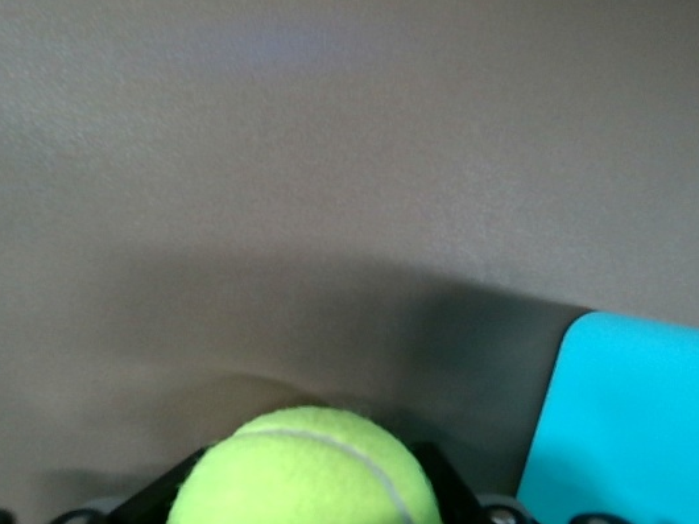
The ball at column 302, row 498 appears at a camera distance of 10 cm.
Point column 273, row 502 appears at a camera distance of 10 cm.
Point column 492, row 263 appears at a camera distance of 16 cm.
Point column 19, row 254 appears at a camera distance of 13 cm.
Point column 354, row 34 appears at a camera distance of 14 cm.
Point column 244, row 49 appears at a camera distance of 13 cm.
